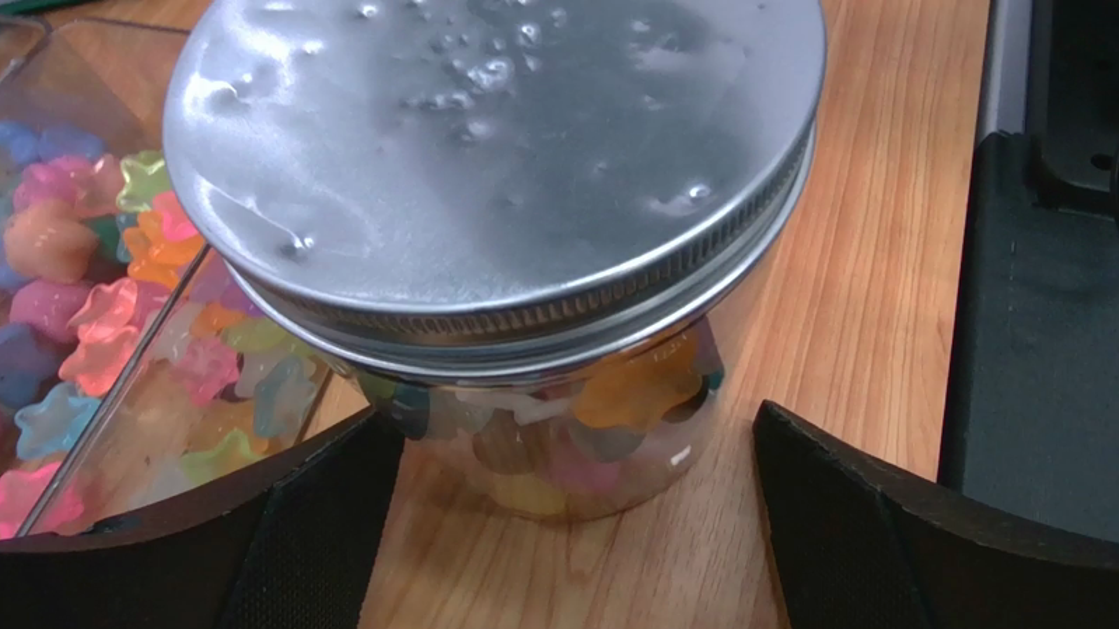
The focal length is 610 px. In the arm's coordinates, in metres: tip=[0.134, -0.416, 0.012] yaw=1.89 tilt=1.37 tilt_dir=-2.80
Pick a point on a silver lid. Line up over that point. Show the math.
Silver lid: pixel (468, 168)
Spot straight below the gripper: (575, 416)
Gap right in the image ≈ 0.000 m
Gap up in the image ≈ -0.007 m (measured in the arm's xy plane; from this camera angle, the point appears above the landing spot)
Image right, in the arm's axes = (cos(yaw), sin(yaw)) = (cos(1.89), sin(1.89)) = (-0.314, 0.949)
Image up, in the arm's axes = (-sin(yaw), cos(yaw)) = (-0.949, -0.314)
Move = gap right · image right + gap up · image up = 0.000 · (-0.314, 0.949) + (-0.007) · (-0.949, -0.314) = (0.007, 0.002) m
New position = tip + move = (0.134, -0.416) + (0.007, 0.002) = (0.141, -0.414) m
Distance to move = √(0.007² + 0.002²) = 0.007 m
Lined up already (within 0.02 m)? 0.007 < 0.02, so yes
